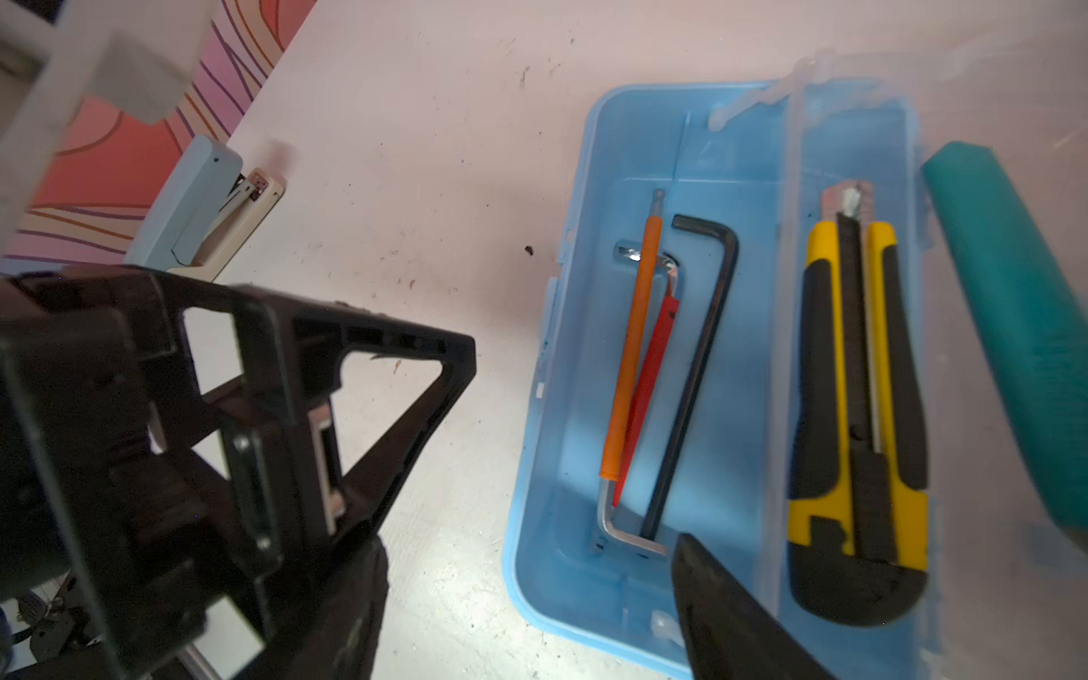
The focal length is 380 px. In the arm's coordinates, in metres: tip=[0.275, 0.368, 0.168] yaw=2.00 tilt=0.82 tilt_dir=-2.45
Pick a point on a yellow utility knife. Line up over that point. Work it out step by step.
Yellow utility knife: pixel (859, 515)
Going straight down, the gripper lands at: (584, 505)
Error right in the picture ~ 0.103 m
Error up in the picture ~ 0.004 m
Picture right, in the arm's axes = (cos(yaw), sin(yaw)) = (cos(2.00), sin(2.00)) = (-0.416, 0.909)
Picture up, in the arm's axes = (-sin(yaw), cos(yaw)) = (-0.909, -0.416)
Move = error right * picture right + error up * picture up = 0.103 * (-0.416, 0.909) + 0.004 * (-0.909, -0.416) = (-0.046, 0.092) m
New position = tip + move = (0.275, 0.368) + (-0.046, 0.092) = (0.229, 0.460) m
Length of the move = sqrt((-0.046)**2 + 0.092**2) = 0.103 m
Already lined up (within 0.02 m)? 0.103 >= 0.02, so no
